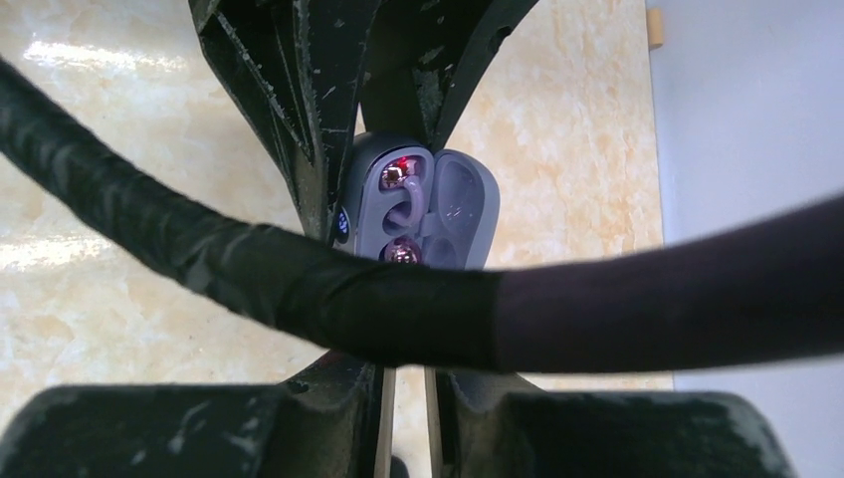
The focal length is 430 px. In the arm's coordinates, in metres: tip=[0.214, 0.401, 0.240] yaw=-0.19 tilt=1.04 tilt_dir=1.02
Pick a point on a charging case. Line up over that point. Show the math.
Charging case: pixel (452, 233)
Where the gripper would land: (266, 283)
Error right in the picture ≈ 0.008 m
Error up in the picture ≈ 0.023 m
Picture right, in the arm's axes = (cos(yaw), sin(yaw)) = (cos(-0.19), sin(-0.19)) = (0.982, -0.189)
Picture up, in the arm's axes = (-sin(yaw), cos(yaw)) = (0.189, 0.982)
Move = error right × picture right + error up × picture up = 0.008 × (0.982, -0.189) + 0.023 × (0.189, 0.982) = (0.012, 0.021) m
Goal = tip + move = (0.214, 0.401) + (0.012, 0.021) = (0.226, 0.422) m
Length of the move = √(0.012² + 0.021²) = 0.024 m
Lined up before moving (within 0.02 m)? 0.024 ≥ 0.02, so no
